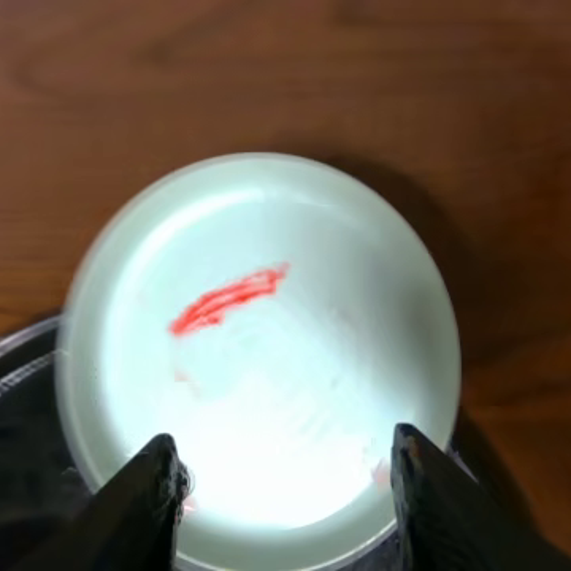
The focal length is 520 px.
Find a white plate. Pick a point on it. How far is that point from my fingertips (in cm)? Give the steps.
Where the fingertips would meet: at (270, 472), depth ≈ 9.5 cm
White plate: at (260, 340), depth ≈ 24.9 cm
Ahead = object depth − fingertip depth = 24.9 − 9.5 = 15.4 cm
Right of the fingertips ≈ -0.5 cm
Down from the fingertips ≈ -0.7 cm
Distance = √(ahead² + right² + down²) = √(15.4² + (-0.5)² + (-0.7)²) = 15.4 cm
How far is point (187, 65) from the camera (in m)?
0.347
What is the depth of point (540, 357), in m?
0.242
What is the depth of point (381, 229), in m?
0.232
